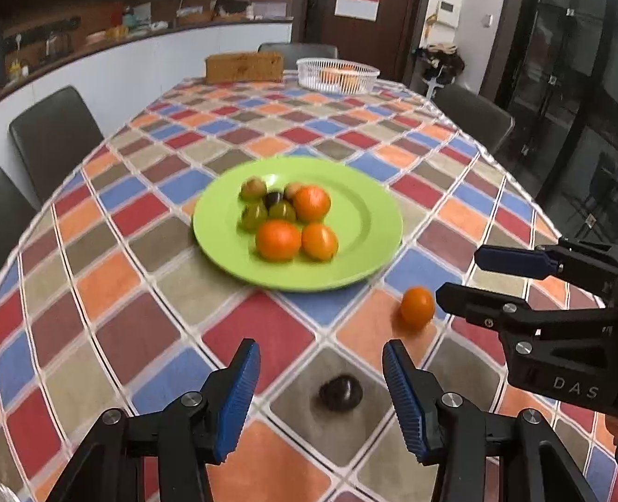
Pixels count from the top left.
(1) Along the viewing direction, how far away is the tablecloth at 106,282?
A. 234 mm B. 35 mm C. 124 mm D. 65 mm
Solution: A
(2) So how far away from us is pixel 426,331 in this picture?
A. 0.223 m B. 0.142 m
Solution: A
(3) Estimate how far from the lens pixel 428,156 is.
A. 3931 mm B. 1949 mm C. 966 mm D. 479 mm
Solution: D
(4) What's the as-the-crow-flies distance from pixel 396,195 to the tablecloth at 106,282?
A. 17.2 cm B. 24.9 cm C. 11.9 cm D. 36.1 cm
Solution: D
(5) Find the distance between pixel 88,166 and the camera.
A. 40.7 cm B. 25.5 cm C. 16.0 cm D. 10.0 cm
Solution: A
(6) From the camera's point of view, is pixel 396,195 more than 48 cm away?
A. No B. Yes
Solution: A
